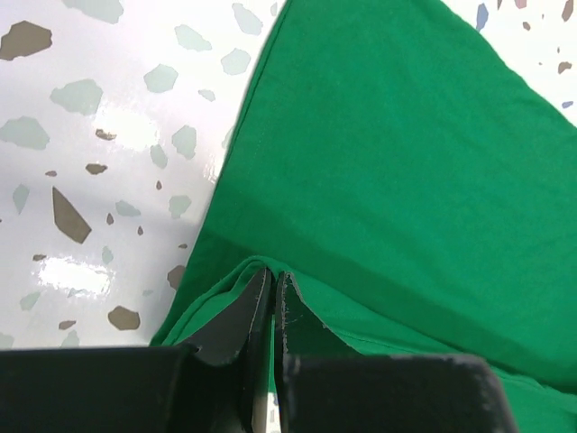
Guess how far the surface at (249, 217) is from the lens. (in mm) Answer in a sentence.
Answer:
From where the picture was taken, the surface at (249, 217) is about 231 mm away.
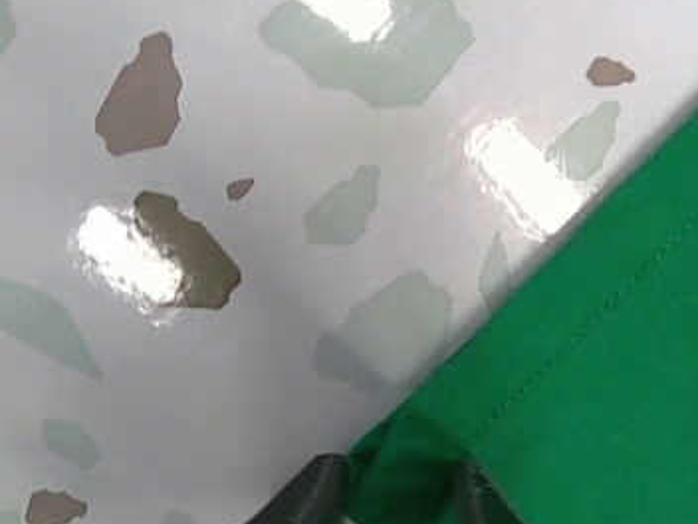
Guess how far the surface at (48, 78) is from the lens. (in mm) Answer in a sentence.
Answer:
From where the picture was taken, the surface at (48, 78) is about 135 mm away.
